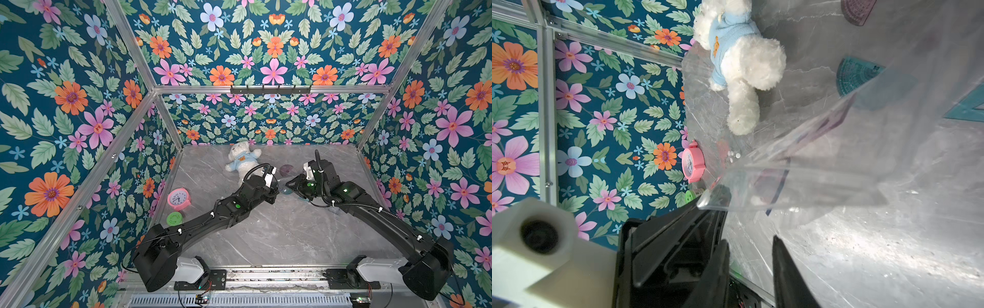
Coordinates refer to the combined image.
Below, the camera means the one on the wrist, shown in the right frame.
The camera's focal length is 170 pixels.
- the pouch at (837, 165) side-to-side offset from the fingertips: right by 15 cm
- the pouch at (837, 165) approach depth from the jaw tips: 18 cm
